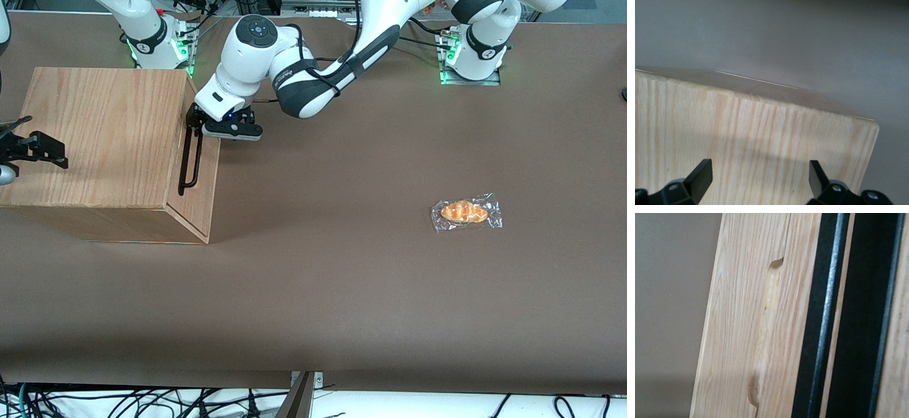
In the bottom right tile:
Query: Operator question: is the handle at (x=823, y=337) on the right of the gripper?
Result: Yes.
